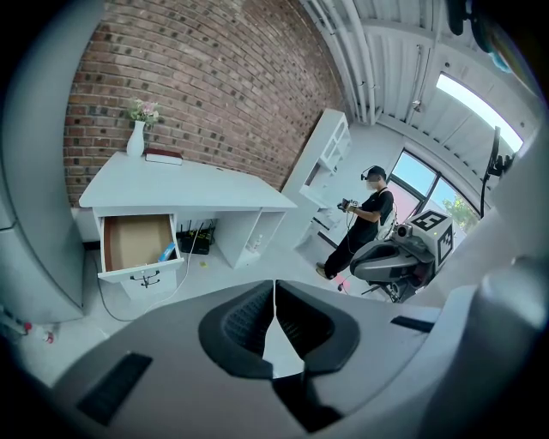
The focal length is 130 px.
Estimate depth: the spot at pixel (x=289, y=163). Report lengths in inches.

74.8

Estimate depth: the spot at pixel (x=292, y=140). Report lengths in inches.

64.6

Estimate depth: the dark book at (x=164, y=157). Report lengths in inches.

24.2

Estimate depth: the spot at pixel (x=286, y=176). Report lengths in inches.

80.0

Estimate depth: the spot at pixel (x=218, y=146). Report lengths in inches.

39.3

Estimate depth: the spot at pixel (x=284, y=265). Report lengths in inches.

65.0

